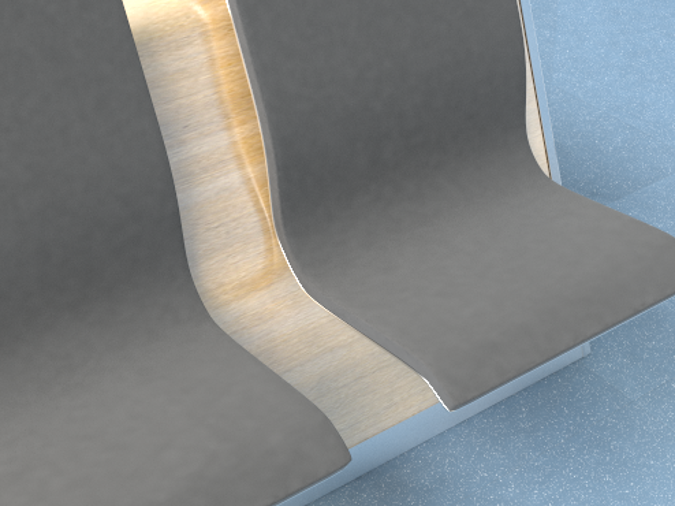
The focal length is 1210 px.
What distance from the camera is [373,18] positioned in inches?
71.5

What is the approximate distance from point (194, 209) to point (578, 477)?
776 mm

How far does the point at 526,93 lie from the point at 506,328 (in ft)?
1.88

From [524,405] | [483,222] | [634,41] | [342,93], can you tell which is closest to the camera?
[342,93]

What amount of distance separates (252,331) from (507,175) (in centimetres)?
51

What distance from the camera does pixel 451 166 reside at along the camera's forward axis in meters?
1.97

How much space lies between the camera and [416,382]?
2.05 m

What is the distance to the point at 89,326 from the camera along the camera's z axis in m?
1.68

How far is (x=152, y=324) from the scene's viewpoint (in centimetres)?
172

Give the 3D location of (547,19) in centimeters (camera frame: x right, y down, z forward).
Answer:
(61, -67, 349)

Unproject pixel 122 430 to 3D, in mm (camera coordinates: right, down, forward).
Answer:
(-272, 224, 1542)

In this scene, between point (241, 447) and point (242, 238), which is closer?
point (241, 447)

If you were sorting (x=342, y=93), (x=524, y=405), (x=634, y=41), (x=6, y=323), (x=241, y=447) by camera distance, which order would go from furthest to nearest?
(x=634, y=41), (x=524, y=405), (x=342, y=93), (x=6, y=323), (x=241, y=447)

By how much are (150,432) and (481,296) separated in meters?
0.51

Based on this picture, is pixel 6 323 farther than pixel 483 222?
No

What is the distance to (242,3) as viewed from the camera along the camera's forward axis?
1.70m

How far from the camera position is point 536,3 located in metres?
3.59

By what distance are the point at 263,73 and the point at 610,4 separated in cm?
211

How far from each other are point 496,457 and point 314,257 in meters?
0.49

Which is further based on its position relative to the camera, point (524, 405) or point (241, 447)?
point (524, 405)

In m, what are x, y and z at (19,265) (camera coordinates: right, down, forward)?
(-0.41, 0.02, 1.59)

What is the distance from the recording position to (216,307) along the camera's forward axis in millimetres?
1825

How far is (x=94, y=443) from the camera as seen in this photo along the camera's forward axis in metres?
1.52
